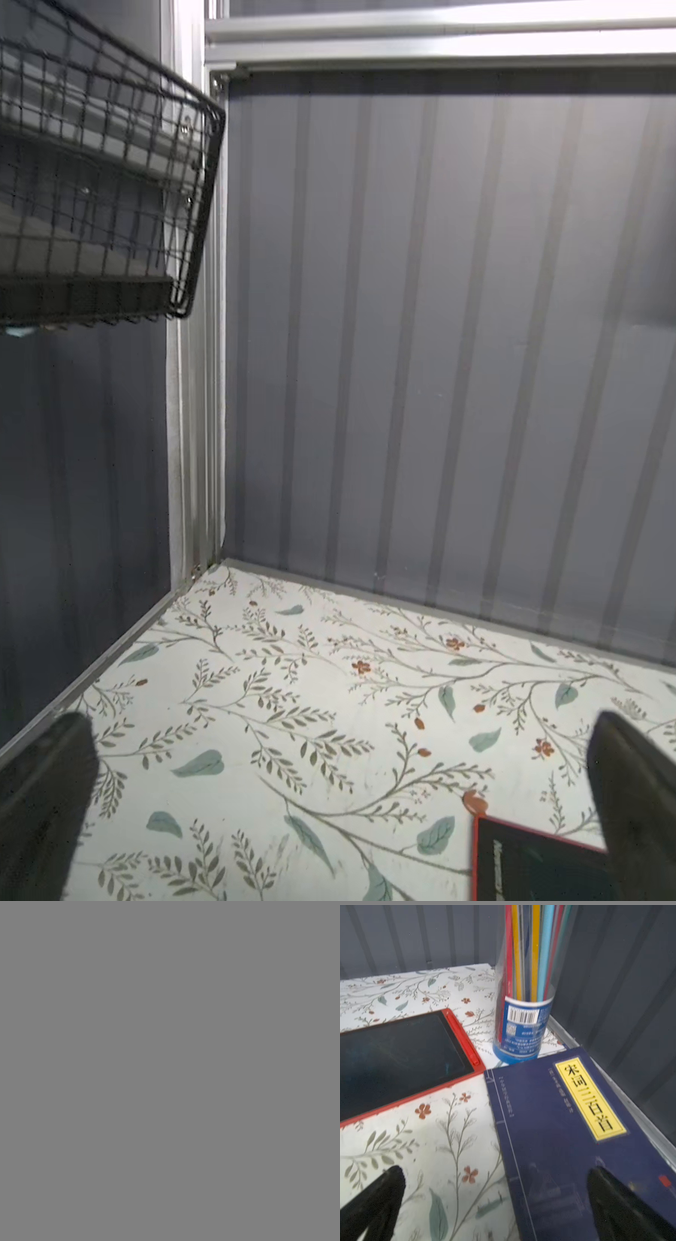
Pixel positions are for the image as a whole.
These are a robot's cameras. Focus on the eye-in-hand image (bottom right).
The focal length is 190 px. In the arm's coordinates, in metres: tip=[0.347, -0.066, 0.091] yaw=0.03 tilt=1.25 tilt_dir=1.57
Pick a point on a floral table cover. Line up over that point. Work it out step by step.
Floral table cover: pixel (441, 1137)
Where the gripper would land: (492, 1210)
Gap right in the image: about -0.050 m
Gap up in the image: about 0.053 m
Image right, in the arm's axes = (cos(yaw), sin(yaw)) = (cos(0.03), sin(0.03)) = (1.000, 0.030)
Image up, in the arm's axes = (-sin(yaw), cos(yaw)) = (-0.030, 1.000)
Move = gap right * image right + gap up * image up = -0.050 * (1.000, 0.030) + 0.053 * (-0.030, 1.000) = (-0.052, 0.051) m
Target = tip + move = (0.347, -0.066) + (-0.052, 0.051) = (0.295, -0.015) m
Length of the move = sqrt((-0.052)^2 + 0.051^2) = 0.073 m
Lined up before the move (within 0.02 m)? 0.073 >= 0.02, so no
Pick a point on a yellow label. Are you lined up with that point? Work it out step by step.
Yellow label: pixel (597, 1109)
Where the gripper would land: (492, 1210)
Gap right in the image: about 0.103 m
Gap up in the image: about 0.077 m
Image right, in the arm's axes = (cos(yaw), sin(yaw)) = (cos(0.03), sin(0.03)) = (1.000, 0.030)
Image up, in the arm's axes = (-sin(yaw), cos(yaw)) = (-0.030, 1.000)
Move = gap right * image right + gap up * image up = 0.103 * (1.000, 0.030) + 0.077 * (-0.030, 1.000) = (0.101, 0.080) m
Target = tip + move = (0.347, -0.066) + (0.101, 0.080) = (0.448, 0.014) m
Length of the move = sqrt(0.101^2 + 0.080^2) = 0.129 m
Lined up (within 0.02 m)? 0.129 >= 0.02, so no
